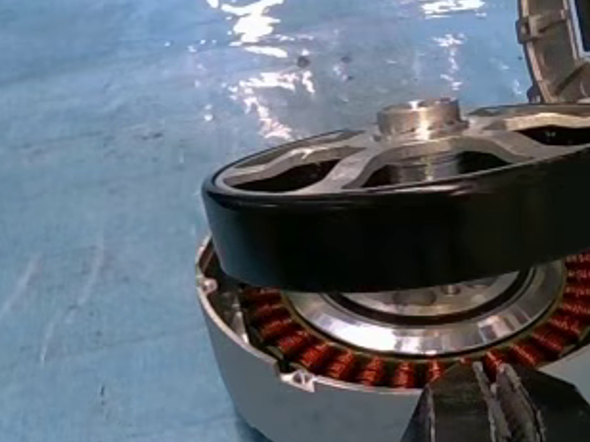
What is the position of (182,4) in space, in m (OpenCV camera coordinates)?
(-0.053, -0.104, 0.395)

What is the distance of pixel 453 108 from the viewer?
0.464 feet

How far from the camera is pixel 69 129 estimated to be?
0.992 ft

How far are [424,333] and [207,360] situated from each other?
0.068 m

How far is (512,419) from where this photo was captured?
78mm

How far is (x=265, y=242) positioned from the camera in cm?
11.8

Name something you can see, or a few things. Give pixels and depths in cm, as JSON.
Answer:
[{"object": "motor housing", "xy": [370, 414], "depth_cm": 12.7}]

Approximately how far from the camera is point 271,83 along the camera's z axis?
31.4 centimetres

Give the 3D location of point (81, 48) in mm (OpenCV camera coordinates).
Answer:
(-93, -75, 364)

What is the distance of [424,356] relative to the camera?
0.138 meters

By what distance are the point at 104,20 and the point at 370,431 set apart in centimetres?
30.9

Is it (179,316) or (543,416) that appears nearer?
(543,416)

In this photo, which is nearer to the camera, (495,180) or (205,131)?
(495,180)

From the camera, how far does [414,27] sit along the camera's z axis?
0.341 meters

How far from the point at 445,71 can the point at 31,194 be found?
0.158 m

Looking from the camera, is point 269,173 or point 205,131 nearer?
point 269,173

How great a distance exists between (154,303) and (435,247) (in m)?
0.120

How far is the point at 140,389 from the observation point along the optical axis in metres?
0.185
